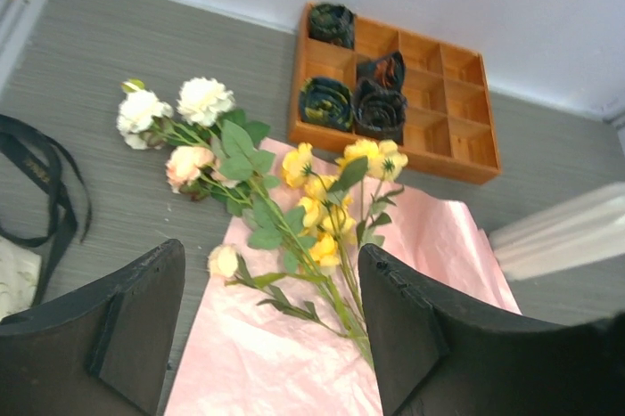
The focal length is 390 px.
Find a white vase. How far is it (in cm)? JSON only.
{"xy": [595, 228], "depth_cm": 44.2}
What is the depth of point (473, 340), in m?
0.062
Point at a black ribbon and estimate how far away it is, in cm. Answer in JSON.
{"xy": [15, 134], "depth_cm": 48.1}
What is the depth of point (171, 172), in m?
0.487
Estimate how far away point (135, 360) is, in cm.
9.8
